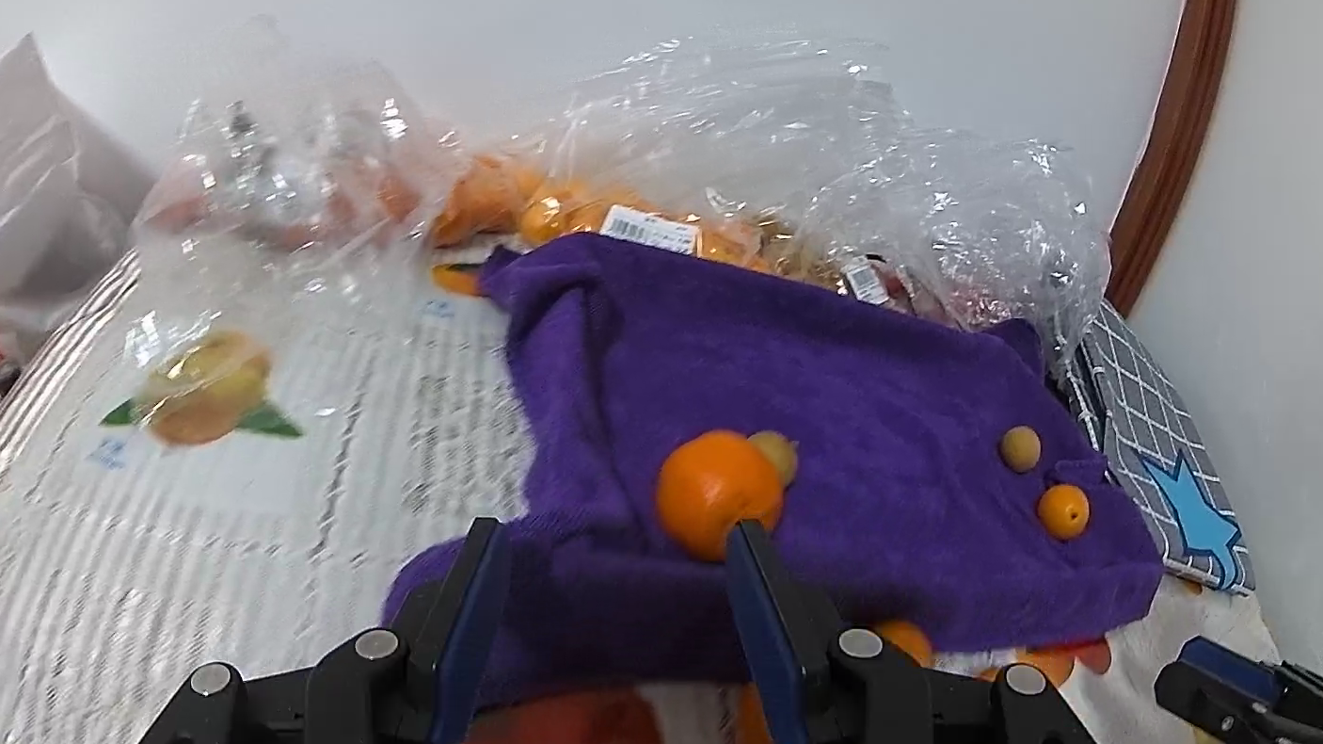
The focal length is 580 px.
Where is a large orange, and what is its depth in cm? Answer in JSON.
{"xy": [719, 493], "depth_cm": 17.3}
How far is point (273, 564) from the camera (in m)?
0.148
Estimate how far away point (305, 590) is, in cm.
14.6
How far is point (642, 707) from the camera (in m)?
0.147
